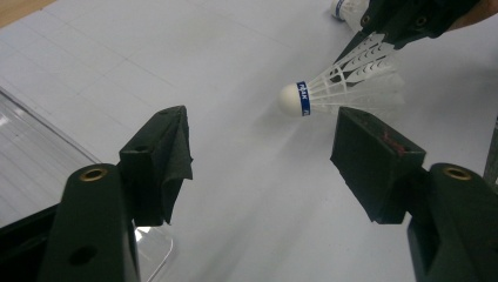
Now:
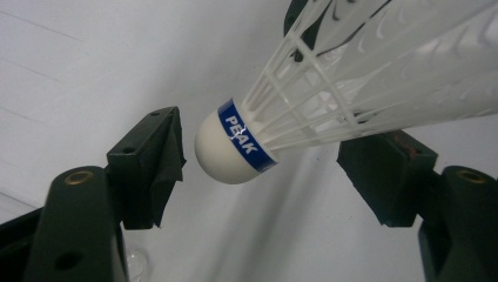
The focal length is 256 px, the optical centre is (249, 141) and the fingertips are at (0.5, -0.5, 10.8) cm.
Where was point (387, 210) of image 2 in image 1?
[364, 198]
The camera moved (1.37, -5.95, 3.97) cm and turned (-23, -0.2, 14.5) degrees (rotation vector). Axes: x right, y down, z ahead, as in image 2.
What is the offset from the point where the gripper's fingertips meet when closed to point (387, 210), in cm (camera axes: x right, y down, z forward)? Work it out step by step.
Same point in image 1: (364, 198)
Lens distortion: small
Without the rotation = (364, 198) rotated by (23, 0.2, -14.5) degrees = (364, 63)
Disparity in y = 63 − 210 = -147 px
Pixels from centre = 63 − 141 = -78 px
Depth = (focal length × move down − pixels from centre × move ahead) ÷ disparity = (256 × (-5.95) − (-78) × 3.97) ÷ (-147) = (-1523.2 − (-309.66)) ÷ (-147) = -1213.54 ÷ (-147) = 8.3 cm
Right of the camera = (x − centre x) × depth ÷ focal length = (387 − 249) × 8.3 ÷ 256 = 4.5 cm
Down from the camera = (y − centre y) × depth ÷ focal length = (210 − 141) × 8.3 ÷ 256 = 2.2 cm
From the fingertips = (right, down, depth) − fingertips = (4.5, 2.2, 8.3) − (0.5, -0.5, 10.8) = (4.0, 2.7, -2.5) cm
Would closing now pinch that exact spot? no
